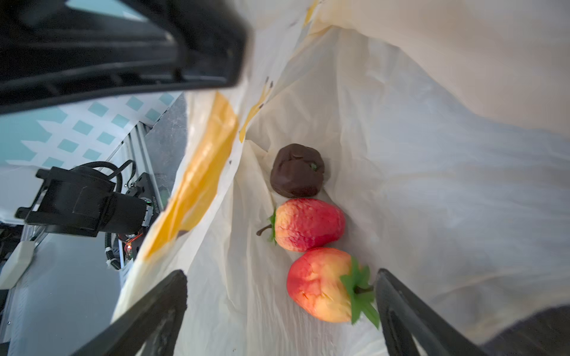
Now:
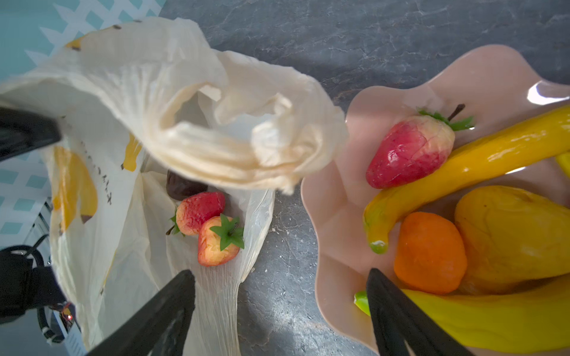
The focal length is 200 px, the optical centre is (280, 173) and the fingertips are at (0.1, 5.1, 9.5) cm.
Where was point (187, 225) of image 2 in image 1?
[290, 239]
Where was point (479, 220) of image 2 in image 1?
out of view
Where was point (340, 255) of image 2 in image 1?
out of view
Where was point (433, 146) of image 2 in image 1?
out of view
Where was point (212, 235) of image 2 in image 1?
[334, 283]
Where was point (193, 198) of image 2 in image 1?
[305, 204]
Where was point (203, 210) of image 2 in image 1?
[317, 229]
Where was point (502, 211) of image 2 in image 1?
out of view
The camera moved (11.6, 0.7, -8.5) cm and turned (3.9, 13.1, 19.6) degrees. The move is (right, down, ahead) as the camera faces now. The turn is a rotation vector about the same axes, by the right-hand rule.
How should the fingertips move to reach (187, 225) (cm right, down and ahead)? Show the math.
Same point in image 1: (290, 239)
Lens distortion: small
Without the rotation = (290, 239) rotated by (-3.9, -13.1, -19.6) degrees = (269, 255)
Disparity in x = 269 - 187 = 82 px
Pixels from centre = 269 - 280 = -11 px
Depth = (focal length * move right - pixels from centre * move ahead) / disparity = (200 * 11.6 - (-11) * (-8.5)) / 82 = (2320 - 93.5) / 82 = 2226.5 / 82 = 27.2 cm
Right of the camera ~ -12.7 cm
Down from the camera ~ 6.7 cm
Offset = (right, down, depth) - fingertips = (-12.7, 6.7, 27.2) - (0.1, 5.1, 9.5) = (-12.8, 1.6, 17.7) cm
Between the fingers? no
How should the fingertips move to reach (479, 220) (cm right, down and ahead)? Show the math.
Same point in image 1: out of view, so can't triangulate
Estimated depth ~ 14.6 cm
Right of the camera = (x - centre x) * depth / focal length = (479 - 280) * 14.6 / 200 = 14.5 cm
Down from the camera = (y - centre y) * depth / focal length = (220 - 173) * 14.6 / 200 = 3.4 cm
Offset = (right, down, depth) - fingertips = (14.5, 3.4, 14.6) - (0.1, 5.1, 9.5) = (14.4, -1.7, 5.1) cm
Between the fingers? no
